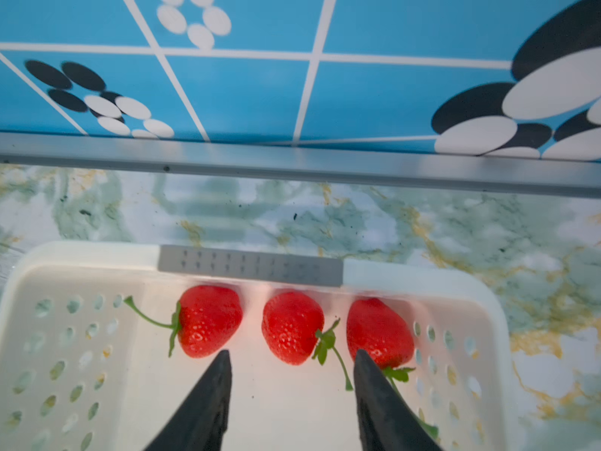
Operator: distance left right from fingers to the white basket @ column 67, row 257? No need to be exact.
Robot: left 9 centimetres
Operator: Gripper vs the white basket @ column 67, row 257 in the camera picture: move up or move down to point straight at it?
Robot: up
